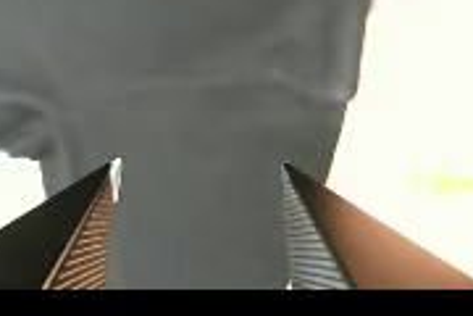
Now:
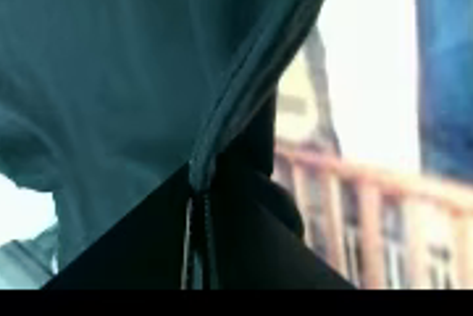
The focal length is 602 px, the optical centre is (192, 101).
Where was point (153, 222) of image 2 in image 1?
on the gripper
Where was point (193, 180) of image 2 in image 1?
on the gripper
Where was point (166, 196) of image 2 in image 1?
on the gripper
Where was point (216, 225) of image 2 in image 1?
on the gripper
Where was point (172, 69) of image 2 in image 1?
out of view
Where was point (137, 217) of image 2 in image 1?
on the gripper
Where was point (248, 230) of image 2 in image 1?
on the gripper
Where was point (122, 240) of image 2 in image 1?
on the gripper
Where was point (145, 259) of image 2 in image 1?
on the gripper
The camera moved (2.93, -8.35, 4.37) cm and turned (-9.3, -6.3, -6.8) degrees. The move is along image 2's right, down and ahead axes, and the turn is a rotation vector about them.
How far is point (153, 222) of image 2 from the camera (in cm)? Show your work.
Same point in image 1: it moves with the camera, so can't triangulate
Estimated depth ≈ 12.4 cm
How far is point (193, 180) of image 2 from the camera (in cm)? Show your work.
Same point in image 1: it moves with the camera, so can't triangulate
Estimated depth ≈ 14.9 cm
